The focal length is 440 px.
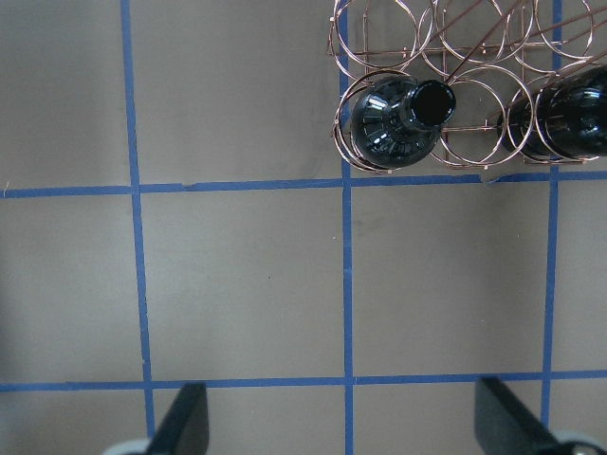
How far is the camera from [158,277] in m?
0.522

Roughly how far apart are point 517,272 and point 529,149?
0.159m

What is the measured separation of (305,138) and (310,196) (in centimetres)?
6.6

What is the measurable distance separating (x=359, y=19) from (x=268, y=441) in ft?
1.679

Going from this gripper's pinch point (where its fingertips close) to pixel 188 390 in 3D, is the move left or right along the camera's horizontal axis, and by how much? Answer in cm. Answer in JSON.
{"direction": "left", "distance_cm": 4.9}

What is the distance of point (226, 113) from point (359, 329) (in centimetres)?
29.8

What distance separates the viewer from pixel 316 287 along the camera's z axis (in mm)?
521

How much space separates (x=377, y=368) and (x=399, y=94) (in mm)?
347

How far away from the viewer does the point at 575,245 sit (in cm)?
51.1

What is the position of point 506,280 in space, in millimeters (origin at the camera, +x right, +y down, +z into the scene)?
(233, 66, 517)

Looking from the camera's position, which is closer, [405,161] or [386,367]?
[405,161]

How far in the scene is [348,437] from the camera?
0.542m

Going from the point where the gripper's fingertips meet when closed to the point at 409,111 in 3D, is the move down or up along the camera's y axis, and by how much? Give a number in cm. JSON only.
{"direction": "up", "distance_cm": 12.5}

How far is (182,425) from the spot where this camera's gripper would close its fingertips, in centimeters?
6.2

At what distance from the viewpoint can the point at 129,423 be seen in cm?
54.3

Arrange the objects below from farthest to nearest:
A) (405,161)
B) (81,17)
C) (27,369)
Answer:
(27,369) → (81,17) → (405,161)

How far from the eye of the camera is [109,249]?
20.41 inches

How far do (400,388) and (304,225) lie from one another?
232 millimetres

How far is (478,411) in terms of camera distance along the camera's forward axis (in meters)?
0.143

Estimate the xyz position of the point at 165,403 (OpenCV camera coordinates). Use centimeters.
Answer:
(-17.7, 22.1, 54.0)

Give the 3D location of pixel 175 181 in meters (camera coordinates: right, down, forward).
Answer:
(-0.155, -0.050, 0.508)

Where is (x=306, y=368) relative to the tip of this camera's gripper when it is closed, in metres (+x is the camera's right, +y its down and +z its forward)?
(-0.014, 0.115, 0.373)

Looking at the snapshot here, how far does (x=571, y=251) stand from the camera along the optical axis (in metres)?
0.512

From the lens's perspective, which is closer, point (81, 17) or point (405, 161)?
point (405, 161)

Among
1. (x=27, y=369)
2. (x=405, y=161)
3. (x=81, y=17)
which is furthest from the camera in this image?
(x=27, y=369)

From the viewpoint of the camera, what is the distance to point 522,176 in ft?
1.650
